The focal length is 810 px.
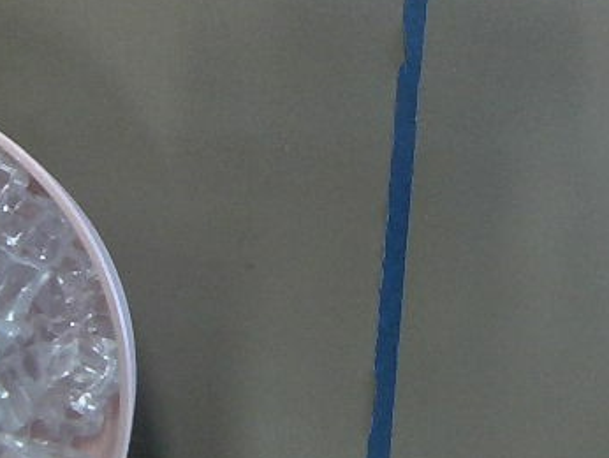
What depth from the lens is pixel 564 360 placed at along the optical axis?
1.168 feet

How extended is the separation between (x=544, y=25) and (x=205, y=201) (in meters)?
0.169

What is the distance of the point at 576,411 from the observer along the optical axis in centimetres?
35.6

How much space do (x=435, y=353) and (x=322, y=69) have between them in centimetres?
13.4

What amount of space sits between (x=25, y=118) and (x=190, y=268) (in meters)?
0.098

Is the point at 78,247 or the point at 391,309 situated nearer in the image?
the point at 78,247

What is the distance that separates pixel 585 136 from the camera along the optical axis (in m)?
0.352

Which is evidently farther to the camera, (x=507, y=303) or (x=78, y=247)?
(x=507, y=303)

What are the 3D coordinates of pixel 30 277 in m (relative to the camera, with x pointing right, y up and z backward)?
(-0.101, -0.018, -0.309)

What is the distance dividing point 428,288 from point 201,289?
99 mm

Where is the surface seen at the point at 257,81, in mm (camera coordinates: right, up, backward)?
(-21, 65, -356)

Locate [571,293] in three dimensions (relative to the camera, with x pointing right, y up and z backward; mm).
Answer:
(117, -28, -355)

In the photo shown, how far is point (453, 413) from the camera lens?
0.358 meters

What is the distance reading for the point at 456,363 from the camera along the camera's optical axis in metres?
0.357

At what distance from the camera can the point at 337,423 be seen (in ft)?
1.181

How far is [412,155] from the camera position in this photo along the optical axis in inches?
13.97

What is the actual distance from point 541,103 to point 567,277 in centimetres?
7.8

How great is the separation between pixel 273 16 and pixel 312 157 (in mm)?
65

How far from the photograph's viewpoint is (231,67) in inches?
14.01

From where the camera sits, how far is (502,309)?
14.01 inches
